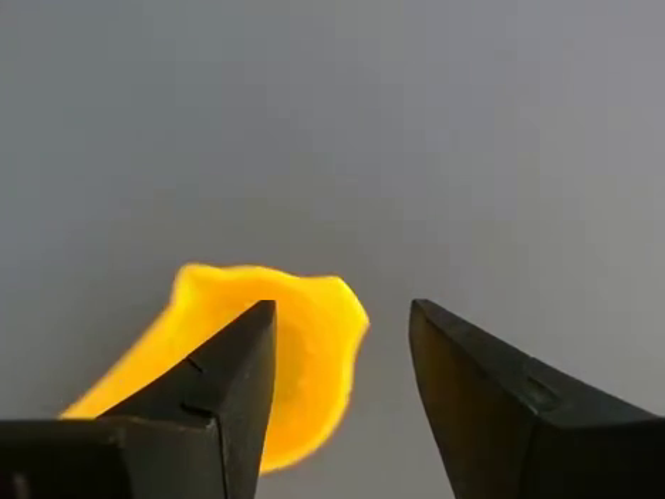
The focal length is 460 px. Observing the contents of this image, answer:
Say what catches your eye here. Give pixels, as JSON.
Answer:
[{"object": "yellow plastic measuring cup", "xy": [300, 350]}]

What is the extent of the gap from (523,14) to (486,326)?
0.12 metres

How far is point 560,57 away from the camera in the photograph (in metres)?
0.18

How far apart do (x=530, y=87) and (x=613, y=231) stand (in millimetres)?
63

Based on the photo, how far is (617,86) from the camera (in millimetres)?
178

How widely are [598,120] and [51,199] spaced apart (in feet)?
0.71

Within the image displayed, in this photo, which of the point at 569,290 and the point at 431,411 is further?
the point at 569,290

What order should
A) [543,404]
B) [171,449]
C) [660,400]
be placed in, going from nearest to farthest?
1. [171,449]
2. [543,404]
3. [660,400]

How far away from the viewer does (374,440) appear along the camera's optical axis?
0.17 m

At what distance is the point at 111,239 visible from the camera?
0.18m

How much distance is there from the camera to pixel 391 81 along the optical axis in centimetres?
18.4

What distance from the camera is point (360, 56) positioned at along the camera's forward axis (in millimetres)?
186

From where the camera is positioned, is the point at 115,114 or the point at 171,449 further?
the point at 115,114

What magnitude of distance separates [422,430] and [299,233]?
0.288 ft

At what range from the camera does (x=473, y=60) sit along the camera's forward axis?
0.18m

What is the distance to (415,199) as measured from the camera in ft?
0.59

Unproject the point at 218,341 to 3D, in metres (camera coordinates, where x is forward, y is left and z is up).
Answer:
(0.080, 0.020, -0.016)

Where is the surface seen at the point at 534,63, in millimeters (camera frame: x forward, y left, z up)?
(181, -78, 72)
